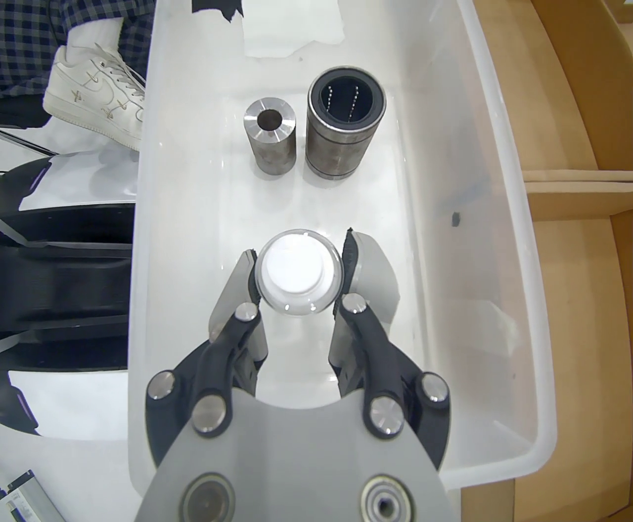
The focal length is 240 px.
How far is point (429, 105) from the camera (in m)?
0.179
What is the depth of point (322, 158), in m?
0.185
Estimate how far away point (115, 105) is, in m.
0.328
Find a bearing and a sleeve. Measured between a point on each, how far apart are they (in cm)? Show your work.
Bearing: at (344, 128), depth ≈ 14.8 cm
Sleeve: at (270, 137), depth ≈ 16.7 cm
Offset across the image ≈ 5.0 cm
Depth offset = 16.7 - 14.8 = 1.9 cm
Straight-line distance = √(offset across the image² + depth offset²) = √(5.0² + 1.9²) = 5.3 cm
